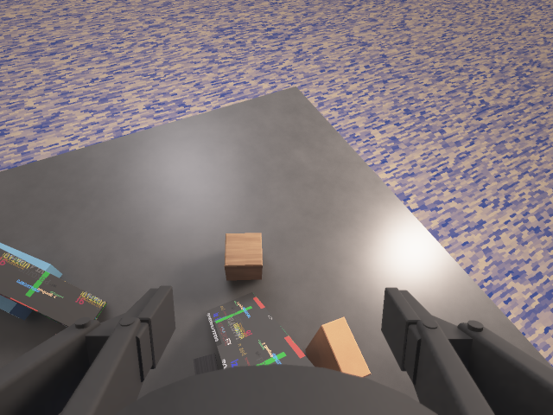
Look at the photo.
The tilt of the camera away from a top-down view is 35 deg.
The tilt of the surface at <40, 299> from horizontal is 22 deg.
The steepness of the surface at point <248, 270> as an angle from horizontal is 89 deg.
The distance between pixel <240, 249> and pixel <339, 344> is 7.1 inches.
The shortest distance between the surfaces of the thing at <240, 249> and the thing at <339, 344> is 4.3 inches.
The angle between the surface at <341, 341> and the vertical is 90 deg.
